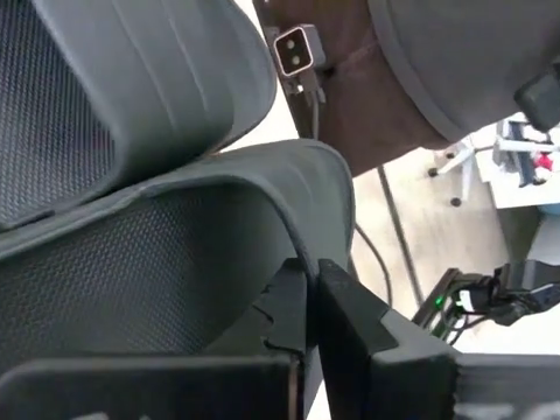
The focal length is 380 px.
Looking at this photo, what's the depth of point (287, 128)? Maybe 46.4 cm.
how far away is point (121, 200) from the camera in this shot I'd estimate 10.2 cm.
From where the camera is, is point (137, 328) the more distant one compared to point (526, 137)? no
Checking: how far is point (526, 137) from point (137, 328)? Straight line: 292.9 cm.
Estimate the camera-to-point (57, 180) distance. 11.8 cm from the camera.
